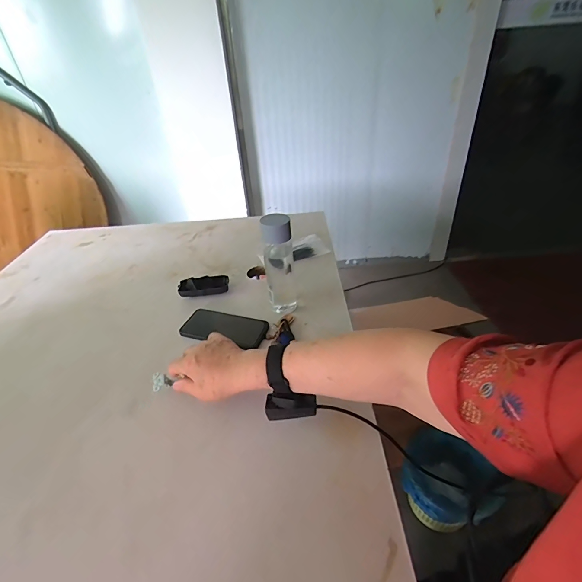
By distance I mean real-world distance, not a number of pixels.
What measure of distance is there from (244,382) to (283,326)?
228 millimetres

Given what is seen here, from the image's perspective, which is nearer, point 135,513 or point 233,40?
point 135,513

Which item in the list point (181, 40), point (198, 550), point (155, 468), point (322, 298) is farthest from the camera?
point (181, 40)

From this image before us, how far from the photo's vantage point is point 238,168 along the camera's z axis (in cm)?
179.0

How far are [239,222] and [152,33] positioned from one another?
1.055m

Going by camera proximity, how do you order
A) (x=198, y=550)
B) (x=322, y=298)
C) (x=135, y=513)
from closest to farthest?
1. (x=198, y=550)
2. (x=135, y=513)
3. (x=322, y=298)

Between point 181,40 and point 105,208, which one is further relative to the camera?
point 105,208

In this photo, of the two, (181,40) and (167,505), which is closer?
(167,505)

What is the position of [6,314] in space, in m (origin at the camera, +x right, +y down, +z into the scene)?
(-0.653, 0.053, 0.790)

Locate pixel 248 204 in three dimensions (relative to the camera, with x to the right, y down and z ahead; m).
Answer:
(-0.240, -0.489, 1.943)

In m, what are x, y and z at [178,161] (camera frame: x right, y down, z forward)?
(-0.604, -0.699, 1.853)

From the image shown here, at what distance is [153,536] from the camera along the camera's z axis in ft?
1.283

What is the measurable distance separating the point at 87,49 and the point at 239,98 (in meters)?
0.720

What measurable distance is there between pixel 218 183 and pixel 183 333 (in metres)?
1.376

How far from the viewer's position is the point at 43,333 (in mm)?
693

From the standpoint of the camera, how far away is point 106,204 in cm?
194.6

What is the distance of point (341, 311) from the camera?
0.724m

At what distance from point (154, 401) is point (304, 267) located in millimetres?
395

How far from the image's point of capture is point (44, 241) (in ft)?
3.624

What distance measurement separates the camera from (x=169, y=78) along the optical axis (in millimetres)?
1604

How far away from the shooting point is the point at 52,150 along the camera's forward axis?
1.730 m

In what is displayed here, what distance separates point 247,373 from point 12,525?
34.3 cm

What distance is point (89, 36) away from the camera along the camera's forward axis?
1554mm
